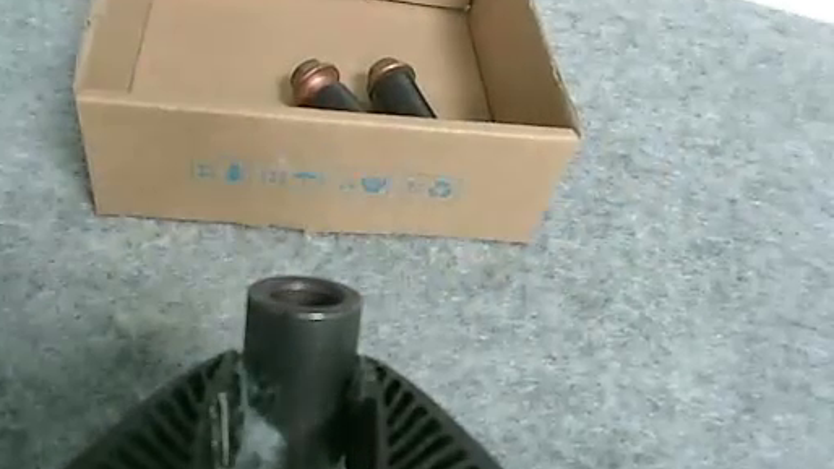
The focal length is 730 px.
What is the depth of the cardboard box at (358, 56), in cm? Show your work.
Actual span ≈ 15.4 cm
Edge pixels: (85, 33), (559, 73)
Span in pixels = sqrt((559 - 85)^2 + (73 - 33)^2) = 476 px
Depth = focal length * actual span / span in pixels = 730 * 15.4 / 476 = 23.6 cm
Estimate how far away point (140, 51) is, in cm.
29.9
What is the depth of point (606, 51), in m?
0.349
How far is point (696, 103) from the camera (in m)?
0.331
